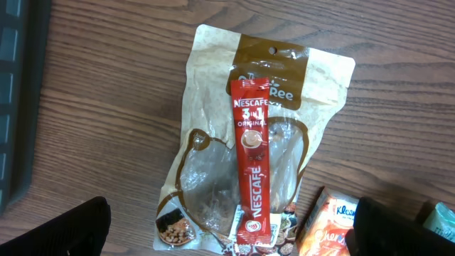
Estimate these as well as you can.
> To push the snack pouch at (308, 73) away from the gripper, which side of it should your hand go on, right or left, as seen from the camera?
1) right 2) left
2
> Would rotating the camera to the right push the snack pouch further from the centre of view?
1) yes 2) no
2
